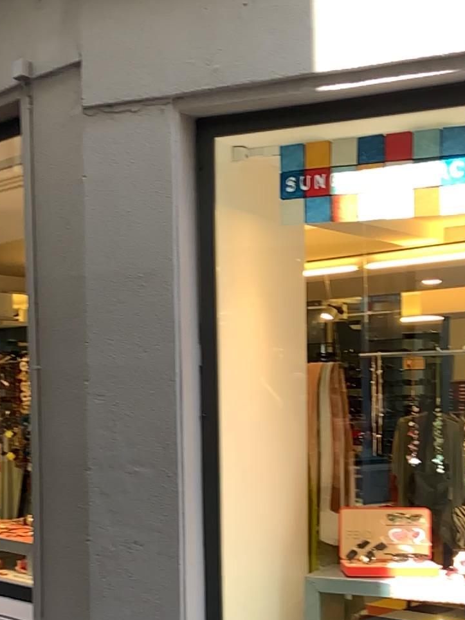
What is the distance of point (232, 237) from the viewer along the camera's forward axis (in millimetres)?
3948

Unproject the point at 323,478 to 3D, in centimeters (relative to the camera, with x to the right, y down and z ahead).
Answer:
(40, 74, 446)

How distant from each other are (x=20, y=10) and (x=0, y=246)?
4.02 ft

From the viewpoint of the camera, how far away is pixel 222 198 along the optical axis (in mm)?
3911

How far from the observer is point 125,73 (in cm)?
380

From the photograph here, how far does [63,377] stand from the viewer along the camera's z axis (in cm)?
385

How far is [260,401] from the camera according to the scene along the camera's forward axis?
414 cm

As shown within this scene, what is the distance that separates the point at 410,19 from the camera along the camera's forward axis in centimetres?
338

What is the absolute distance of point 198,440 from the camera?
3697 mm

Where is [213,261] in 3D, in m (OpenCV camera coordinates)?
(-0.07, -0.18, 3.81)

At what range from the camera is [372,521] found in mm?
4269

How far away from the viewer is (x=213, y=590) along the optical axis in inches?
147

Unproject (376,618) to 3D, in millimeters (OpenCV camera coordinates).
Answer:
(627, 1335, 4360)
